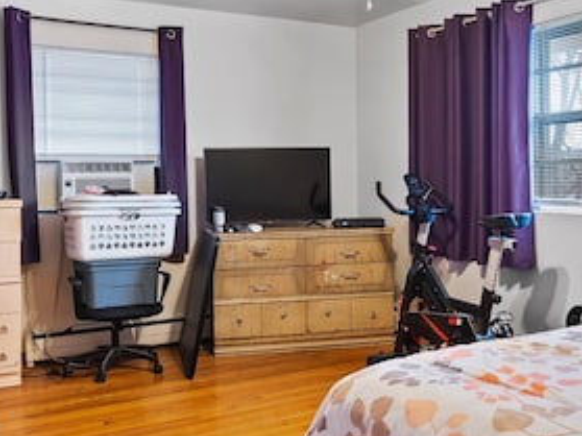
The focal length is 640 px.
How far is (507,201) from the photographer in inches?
145

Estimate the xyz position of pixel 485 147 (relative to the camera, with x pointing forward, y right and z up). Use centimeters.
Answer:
(384, 119, 44)

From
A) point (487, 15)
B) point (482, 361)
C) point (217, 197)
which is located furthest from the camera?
point (217, 197)

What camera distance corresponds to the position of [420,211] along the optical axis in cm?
392

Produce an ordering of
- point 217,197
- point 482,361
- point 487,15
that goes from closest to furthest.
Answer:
point 482,361
point 487,15
point 217,197

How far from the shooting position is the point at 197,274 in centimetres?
432

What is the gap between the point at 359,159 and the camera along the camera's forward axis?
17.1 ft

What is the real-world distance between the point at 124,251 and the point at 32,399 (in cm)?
93

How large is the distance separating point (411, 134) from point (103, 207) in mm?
2153

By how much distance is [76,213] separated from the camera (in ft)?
12.5

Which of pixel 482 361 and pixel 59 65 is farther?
pixel 59 65

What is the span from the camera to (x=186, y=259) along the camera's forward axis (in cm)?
462

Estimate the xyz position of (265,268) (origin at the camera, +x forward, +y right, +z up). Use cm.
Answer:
(430, -16, -32)

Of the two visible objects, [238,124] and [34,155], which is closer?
[34,155]

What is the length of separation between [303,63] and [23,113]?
2099 mm

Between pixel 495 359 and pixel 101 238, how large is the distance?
2806 mm

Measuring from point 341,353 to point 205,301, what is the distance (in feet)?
3.26

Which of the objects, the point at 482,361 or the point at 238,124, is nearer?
the point at 482,361

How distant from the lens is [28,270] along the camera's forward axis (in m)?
4.17

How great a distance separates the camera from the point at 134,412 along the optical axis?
3.31 m

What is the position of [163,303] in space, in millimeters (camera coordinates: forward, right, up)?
(4562, -883, -583)

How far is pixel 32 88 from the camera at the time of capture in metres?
4.07

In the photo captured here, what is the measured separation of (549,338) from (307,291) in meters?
2.68
